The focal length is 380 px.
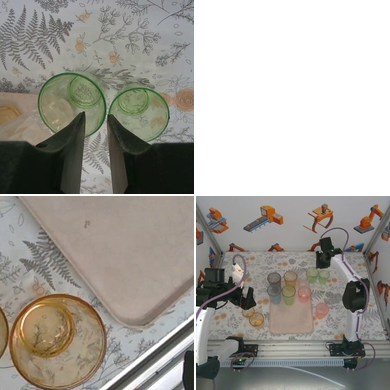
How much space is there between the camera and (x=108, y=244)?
1.356 feet

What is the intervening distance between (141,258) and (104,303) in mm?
65

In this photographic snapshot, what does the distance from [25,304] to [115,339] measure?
10.9 cm

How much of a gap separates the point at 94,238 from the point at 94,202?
38 mm

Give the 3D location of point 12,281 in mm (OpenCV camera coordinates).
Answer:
(-89, -12, 391)

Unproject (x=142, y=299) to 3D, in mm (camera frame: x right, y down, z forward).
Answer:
(50, 7, 428)

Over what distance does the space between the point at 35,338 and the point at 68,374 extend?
0.211 feet

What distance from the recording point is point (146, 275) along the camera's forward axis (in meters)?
0.427

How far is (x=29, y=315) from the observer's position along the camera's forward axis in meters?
0.396

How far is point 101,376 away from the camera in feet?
1.388

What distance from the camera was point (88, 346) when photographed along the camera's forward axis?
0.357m

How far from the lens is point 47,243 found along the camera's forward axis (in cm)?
39.8

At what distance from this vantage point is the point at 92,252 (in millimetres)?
409

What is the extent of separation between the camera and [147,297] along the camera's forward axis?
16.89 inches

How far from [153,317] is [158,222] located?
10.6 cm

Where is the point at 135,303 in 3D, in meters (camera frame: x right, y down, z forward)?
(0.043, 0.012, 0.426)

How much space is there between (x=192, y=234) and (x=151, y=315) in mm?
102

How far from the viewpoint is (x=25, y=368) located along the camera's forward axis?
0.323 m
